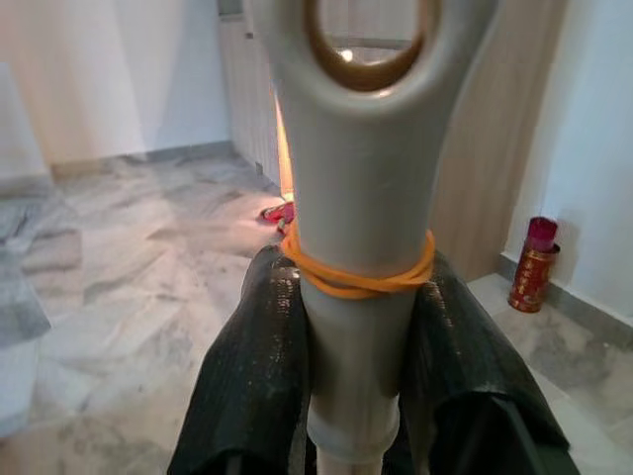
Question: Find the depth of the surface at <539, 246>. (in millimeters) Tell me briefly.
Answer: 1175mm from the camera.

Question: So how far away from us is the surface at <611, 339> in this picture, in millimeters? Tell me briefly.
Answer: I'd say 1159mm.

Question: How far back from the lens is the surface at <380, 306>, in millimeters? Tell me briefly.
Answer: 64mm from the camera.

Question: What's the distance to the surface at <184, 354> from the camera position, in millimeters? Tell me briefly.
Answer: Close to 1122mm.

